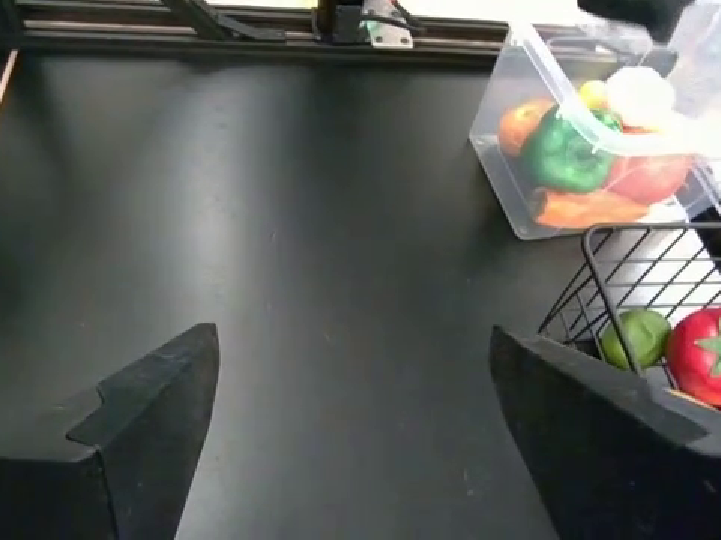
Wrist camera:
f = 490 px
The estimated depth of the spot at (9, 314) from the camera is 13.8 inches.
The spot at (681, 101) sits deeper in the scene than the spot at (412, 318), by 5.3 inches.
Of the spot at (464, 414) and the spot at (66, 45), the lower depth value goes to the spot at (464, 414).
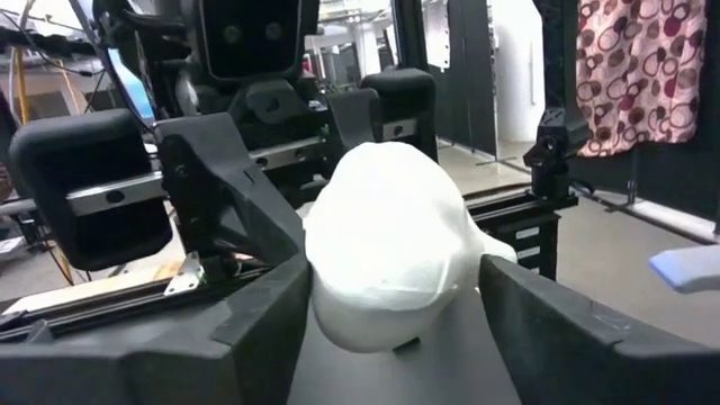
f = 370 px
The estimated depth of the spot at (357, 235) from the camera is 3.7 inches.
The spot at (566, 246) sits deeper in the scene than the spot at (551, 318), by 81.3 inches.
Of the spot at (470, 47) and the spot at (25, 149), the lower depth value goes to the spot at (25, 149).
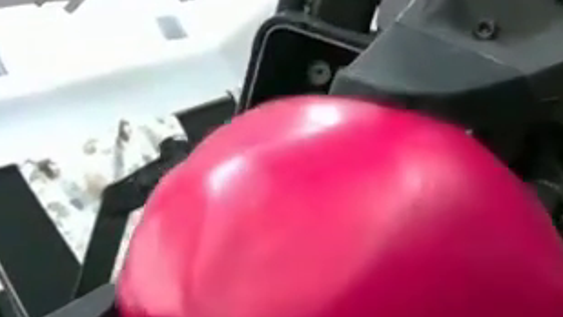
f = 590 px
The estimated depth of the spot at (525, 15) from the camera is 5.4 inches.
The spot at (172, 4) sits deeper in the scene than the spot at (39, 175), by 42.2 inches.
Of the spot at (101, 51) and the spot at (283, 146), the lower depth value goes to the spot at (283, 146).
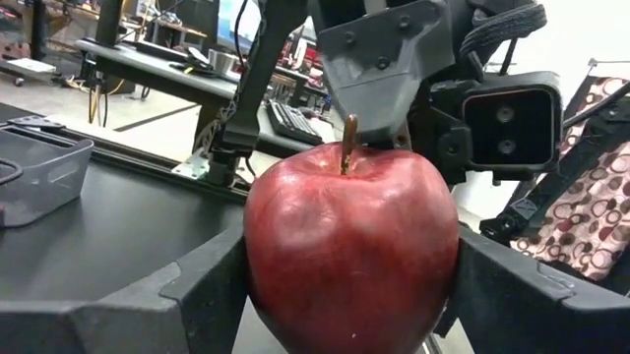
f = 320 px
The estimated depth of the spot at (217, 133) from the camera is 22.6 inches.
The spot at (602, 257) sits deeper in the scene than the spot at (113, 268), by 64.5 inches.
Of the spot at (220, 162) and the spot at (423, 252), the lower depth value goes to the spot at (423, 252).
